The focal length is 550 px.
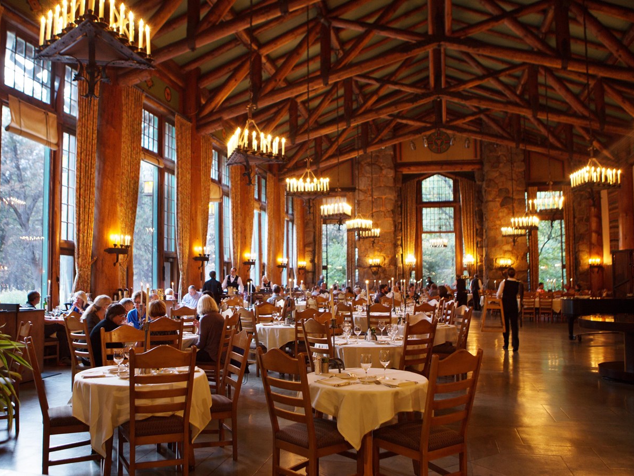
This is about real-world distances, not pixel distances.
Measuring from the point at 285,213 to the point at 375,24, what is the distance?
11.2m

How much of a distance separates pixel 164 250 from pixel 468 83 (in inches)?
376

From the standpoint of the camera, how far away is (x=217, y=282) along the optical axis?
488 inches

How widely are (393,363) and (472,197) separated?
19.4 metres

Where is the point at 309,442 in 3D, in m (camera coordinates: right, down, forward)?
(-0.04, 1.24, 3.33)

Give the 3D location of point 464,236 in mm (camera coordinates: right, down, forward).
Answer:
(6337, -81, 24053)

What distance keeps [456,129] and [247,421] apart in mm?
16436

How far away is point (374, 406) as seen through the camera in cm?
349

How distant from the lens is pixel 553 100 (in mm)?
17693

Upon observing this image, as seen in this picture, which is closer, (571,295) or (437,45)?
(437,45)

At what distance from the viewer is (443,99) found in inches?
693

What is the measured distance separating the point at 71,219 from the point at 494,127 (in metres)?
15.9

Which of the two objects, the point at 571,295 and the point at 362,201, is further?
the point at 362,201

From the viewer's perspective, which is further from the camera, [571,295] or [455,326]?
[571,295]

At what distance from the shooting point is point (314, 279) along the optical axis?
2517 cm

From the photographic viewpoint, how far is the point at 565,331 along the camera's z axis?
14.3m

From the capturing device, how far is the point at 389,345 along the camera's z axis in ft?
19.3

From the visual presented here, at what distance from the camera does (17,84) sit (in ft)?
28.8

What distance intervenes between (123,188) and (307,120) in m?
7.77

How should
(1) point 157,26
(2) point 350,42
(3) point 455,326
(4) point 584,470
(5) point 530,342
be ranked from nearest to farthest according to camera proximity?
(4) point 584,470 < (3) point 455,326 < (1) point 157,26 < (5) point 530,342 < (2) point 350,42

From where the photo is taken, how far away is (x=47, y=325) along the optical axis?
27.4 ft

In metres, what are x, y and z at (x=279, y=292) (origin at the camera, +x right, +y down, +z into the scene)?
(-1.00, 1.44, 14.66)

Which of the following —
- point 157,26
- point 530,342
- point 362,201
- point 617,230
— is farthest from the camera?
point 362,201
